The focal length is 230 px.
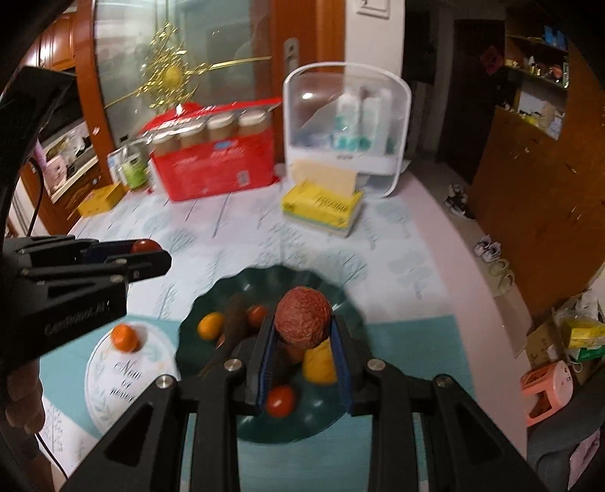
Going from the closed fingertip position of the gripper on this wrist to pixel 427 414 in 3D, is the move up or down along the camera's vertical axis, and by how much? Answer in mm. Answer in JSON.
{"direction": "down", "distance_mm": 18}

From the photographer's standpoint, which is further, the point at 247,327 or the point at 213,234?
the point at 213,234

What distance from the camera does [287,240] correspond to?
1.341 feet

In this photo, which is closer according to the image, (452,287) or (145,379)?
(145,379)

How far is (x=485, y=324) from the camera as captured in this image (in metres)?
0.276

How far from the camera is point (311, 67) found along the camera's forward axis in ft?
1.115

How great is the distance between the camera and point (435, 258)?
37.3 cm

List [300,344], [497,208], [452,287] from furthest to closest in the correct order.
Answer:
1. [497,208]
2. [452,287]
3. [300,344]

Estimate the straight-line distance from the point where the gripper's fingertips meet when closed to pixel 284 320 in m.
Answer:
0.028

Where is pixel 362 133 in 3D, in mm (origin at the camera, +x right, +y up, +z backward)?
(126, 268, -427)

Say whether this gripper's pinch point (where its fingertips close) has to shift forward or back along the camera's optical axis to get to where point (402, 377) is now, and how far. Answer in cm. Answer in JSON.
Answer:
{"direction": "back", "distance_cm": 6.1}

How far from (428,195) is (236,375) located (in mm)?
605

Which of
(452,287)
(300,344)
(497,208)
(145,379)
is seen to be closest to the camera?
(300,344)

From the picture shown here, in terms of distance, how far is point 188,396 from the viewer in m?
0.061

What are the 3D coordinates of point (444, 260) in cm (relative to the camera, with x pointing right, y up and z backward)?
(26.2, 0.0, -37.1)

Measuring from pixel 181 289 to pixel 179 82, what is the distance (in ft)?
1.919

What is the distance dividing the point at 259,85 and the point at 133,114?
17.15 inches

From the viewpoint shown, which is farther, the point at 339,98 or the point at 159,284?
the point at 339,98

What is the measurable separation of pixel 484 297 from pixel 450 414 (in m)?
0.380

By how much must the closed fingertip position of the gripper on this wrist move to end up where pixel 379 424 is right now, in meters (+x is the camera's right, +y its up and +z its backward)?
(0.020, -0.010, 0.078)

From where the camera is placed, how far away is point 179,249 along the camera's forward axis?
39.9cm

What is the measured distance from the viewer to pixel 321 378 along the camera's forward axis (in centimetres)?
21.5

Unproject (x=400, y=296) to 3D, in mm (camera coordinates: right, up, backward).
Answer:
(146, -55, -322)

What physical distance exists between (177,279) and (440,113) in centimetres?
331.8

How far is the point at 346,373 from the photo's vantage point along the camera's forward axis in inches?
2.97

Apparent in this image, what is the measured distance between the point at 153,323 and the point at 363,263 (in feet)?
1.149

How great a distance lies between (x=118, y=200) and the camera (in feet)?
1.815
